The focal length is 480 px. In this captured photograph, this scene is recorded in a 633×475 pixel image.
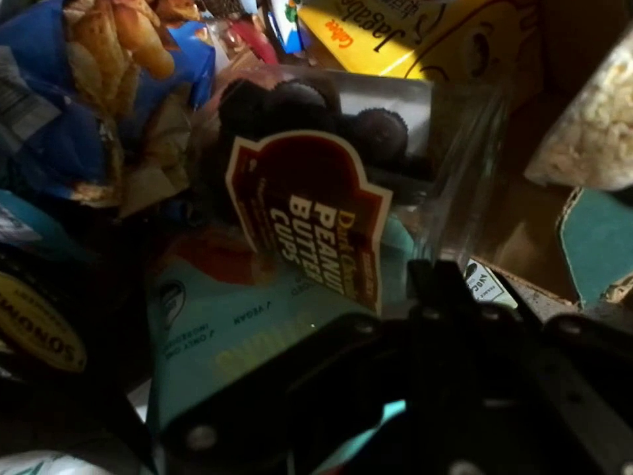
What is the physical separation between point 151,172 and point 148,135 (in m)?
0.022

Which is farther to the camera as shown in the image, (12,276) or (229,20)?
(229,20)

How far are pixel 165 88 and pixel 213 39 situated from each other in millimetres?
63

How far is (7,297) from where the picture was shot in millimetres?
255

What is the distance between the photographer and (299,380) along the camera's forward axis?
0.100 m

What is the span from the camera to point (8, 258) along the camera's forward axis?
0.269 metres

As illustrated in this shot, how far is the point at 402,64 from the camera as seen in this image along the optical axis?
0.898 ft

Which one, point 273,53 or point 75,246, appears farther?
point 273,53

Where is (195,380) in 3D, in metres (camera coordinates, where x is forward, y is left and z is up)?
(0.306, 0.075, -0.089)

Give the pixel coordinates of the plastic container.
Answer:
[318,218]

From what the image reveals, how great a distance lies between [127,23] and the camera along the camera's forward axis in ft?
0.927

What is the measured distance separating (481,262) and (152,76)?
0.742 ft

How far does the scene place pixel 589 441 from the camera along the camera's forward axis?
7.3 centimetres

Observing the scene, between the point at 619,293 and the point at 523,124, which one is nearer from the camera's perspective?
the point at 619,293

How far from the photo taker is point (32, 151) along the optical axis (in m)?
0.255

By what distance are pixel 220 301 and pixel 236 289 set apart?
0.013 m

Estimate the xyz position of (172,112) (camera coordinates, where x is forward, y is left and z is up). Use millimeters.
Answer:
(301, 88, 76)

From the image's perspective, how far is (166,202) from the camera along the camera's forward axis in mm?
328
